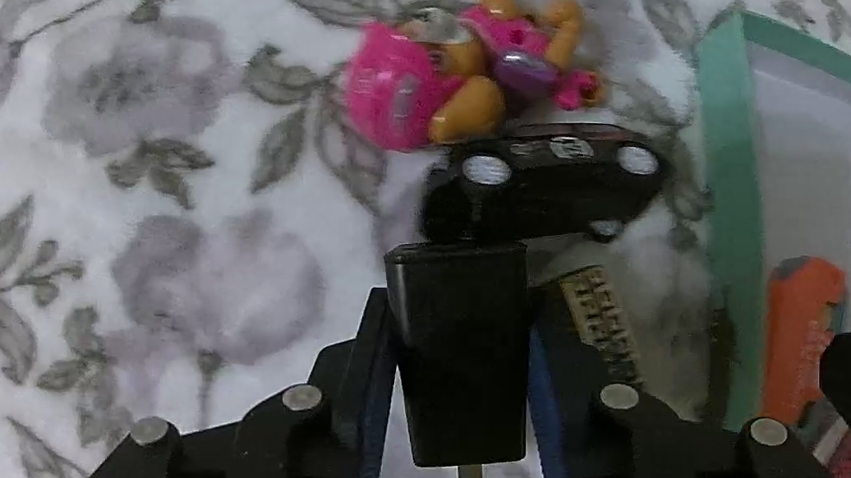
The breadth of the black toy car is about 3.2 centimetres.
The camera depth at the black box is 10.3 centimetres.
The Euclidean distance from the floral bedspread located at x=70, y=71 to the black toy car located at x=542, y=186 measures 16.3 centimetres.
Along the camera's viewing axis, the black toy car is 12.8 centimetres out.
